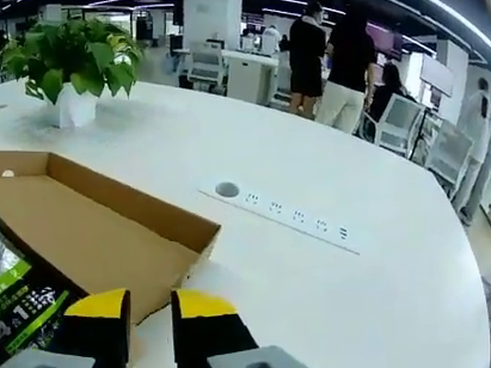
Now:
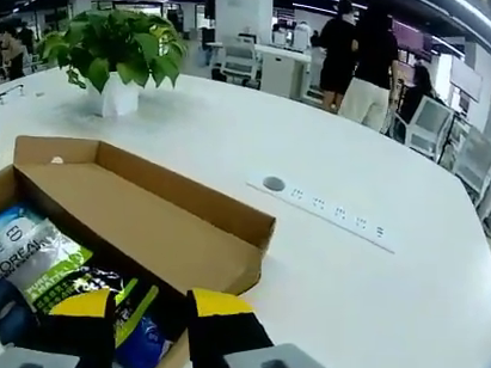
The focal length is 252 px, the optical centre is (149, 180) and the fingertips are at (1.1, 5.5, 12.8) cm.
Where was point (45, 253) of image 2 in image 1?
out of view
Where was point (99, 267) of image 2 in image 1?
[35, 280]
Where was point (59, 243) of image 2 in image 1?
[3, 256]
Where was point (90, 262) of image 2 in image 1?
[27, 275]
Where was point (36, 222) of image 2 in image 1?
out of view
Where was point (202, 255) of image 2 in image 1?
[141, 263]
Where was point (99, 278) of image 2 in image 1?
[35, 291]
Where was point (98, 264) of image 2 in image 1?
[34, 277]
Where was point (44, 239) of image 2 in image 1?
out of view
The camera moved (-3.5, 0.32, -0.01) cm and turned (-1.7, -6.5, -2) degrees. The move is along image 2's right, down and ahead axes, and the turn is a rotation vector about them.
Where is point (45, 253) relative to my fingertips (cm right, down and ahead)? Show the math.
In image 1: out of view, so can't triangulate
Depth by eye ≈ 21.7 cm
Right of the camera ≈ -9.8 cm
Down from the camera ≈ 6.9 cm
From the fingertips = (right, down, depth) − fingertips = (-9.8, 6.9, 21.7) − (1.1, 5.5, 12.8) = (-10.9, 1.4, 8.9) cm
Is that point where the fingertips would close? no
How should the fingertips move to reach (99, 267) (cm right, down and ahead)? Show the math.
In image 1: (35, 280)
Lens distortion: too large to triangulate
Depth by eye ≈ 19.8 cm
Right of the camera ≈ -4.2 cm
Down from the camera ≈ 7.2 cm
From the fingertips = (right, down, depth) − fingertips = (-4.2, 7.2, 19.8) − (1.1, 5.5, 12.8) = (-5.3, 1.7, 7.0) cm
Is that point where the fingertips would close? no
